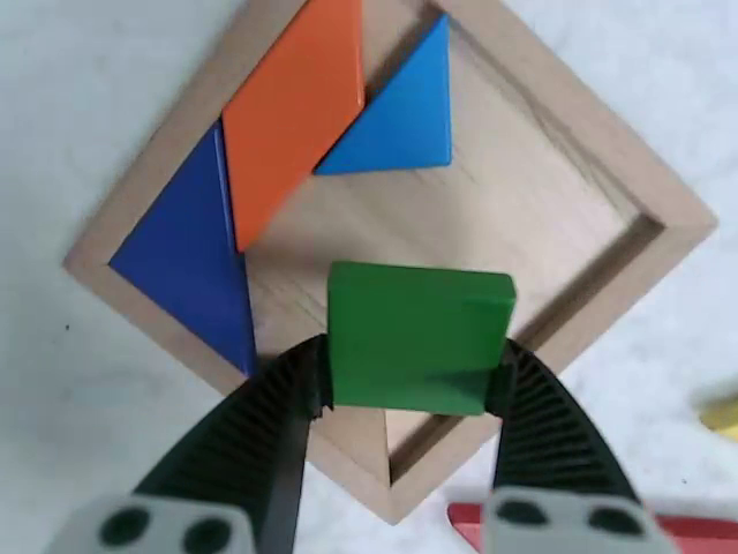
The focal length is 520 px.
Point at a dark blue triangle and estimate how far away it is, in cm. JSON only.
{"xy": [185, 254], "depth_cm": 13.7}
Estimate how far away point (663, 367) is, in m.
0.151
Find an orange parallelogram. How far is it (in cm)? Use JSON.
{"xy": [294, 111], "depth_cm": 12.6}
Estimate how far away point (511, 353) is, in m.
0.117
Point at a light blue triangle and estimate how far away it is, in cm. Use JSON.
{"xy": [397, 115], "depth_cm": 12.7}
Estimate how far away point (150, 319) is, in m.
0.143
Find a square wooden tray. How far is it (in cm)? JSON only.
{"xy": [646, 225], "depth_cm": 13.8}
